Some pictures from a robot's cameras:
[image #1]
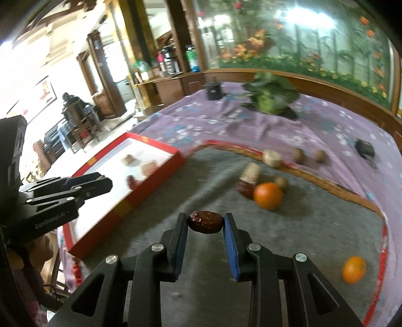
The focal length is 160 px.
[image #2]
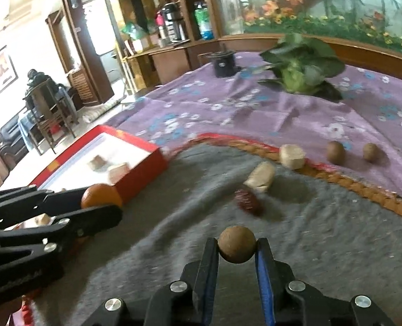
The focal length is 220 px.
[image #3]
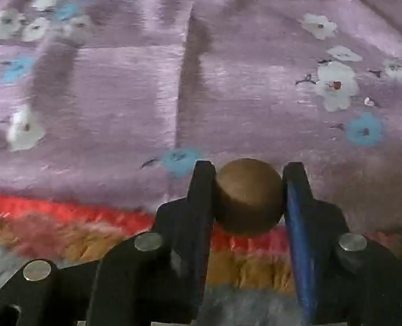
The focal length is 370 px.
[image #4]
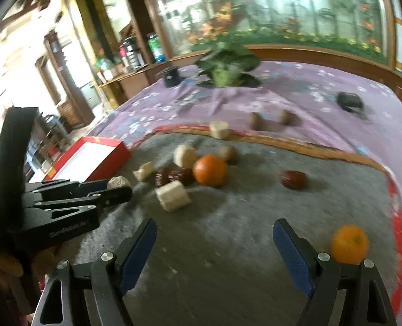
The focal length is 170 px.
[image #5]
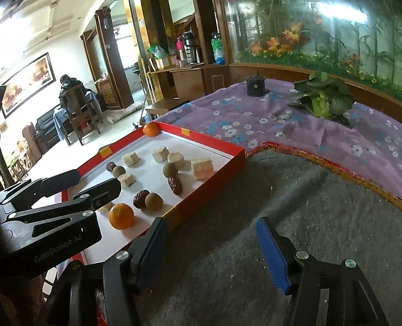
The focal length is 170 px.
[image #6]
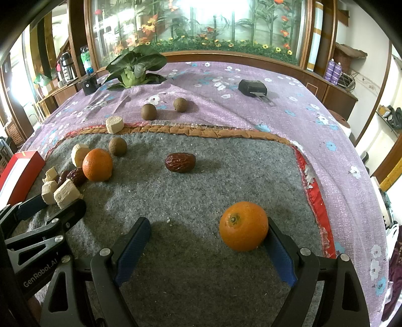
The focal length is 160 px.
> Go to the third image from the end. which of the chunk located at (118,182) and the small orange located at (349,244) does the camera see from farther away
the chunk
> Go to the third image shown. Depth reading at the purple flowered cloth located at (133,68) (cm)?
approximately 18.7 cm
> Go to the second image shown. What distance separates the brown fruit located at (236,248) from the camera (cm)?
approximately 10.2 cm
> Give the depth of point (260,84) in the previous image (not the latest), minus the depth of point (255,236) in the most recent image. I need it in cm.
39.6 cm
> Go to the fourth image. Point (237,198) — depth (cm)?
approximately 17.1 cm
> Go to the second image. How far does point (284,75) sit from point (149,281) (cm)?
approximately 38.0 cm
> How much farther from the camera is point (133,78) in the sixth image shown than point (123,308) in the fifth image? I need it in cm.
24.0 cm
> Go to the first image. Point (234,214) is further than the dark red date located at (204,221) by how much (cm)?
approximately 8.0 cm
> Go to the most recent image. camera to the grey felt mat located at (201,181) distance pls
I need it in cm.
approximately 14.1 cm
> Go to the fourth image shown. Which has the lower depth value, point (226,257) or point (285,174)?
point (226,257)
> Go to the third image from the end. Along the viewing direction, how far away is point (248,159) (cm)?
approximately 20.3 cm
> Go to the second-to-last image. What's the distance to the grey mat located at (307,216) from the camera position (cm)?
approximately 16.9 cm
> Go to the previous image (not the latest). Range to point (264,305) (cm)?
approximately 10.7 cm
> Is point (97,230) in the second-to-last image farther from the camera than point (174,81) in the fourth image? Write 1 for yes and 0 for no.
0
